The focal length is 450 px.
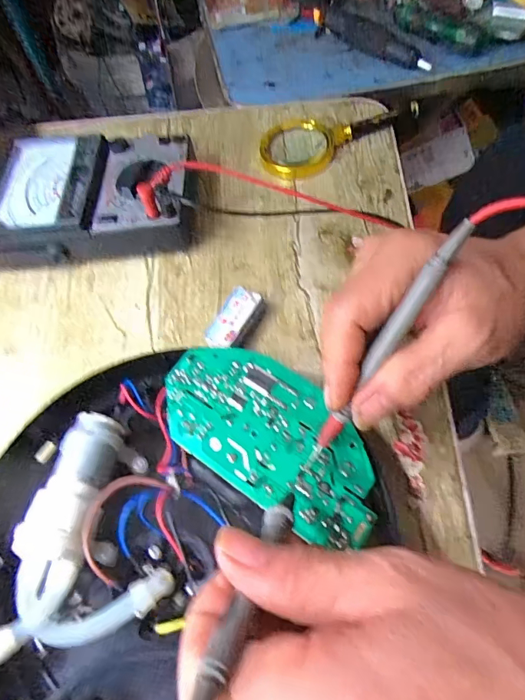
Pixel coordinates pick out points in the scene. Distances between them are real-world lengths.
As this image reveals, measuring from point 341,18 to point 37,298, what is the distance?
46.0 centimetres

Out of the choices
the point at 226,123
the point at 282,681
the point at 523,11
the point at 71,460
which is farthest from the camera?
the point at 523,11

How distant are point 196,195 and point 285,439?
0.23 m

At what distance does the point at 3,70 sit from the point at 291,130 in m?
0.44

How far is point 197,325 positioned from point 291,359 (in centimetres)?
7.8

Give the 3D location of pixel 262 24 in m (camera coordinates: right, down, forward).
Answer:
(0.000, -0.407, 0.563)

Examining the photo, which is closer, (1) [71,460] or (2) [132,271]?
(1) [71,460]

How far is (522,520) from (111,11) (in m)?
1.05

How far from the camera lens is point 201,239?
1.261 feet

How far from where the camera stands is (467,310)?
206 mm

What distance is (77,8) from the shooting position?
0.74 m

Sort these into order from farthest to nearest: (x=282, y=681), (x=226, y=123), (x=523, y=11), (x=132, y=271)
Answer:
(x=523, y=11), (x=226, y=123), (x=132, y=271), (x=282, y=681)

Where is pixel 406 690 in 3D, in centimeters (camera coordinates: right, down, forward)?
(3.6, 8.6, 11.4)

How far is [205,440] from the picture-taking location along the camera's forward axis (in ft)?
0.87

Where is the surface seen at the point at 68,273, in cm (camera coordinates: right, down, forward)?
(-16.5, -6.5, 38.5)

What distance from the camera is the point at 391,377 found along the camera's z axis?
21.3 centimetres

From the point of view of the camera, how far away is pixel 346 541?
23.6 centimetres

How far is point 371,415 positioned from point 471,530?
4.38 inches

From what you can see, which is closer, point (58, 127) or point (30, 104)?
point (58, 127)

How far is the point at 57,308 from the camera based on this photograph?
37.1 cm

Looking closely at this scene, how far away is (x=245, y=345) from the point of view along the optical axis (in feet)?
1.10

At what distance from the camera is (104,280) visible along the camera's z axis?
0.38m

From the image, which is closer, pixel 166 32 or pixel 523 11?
pixel 523 11
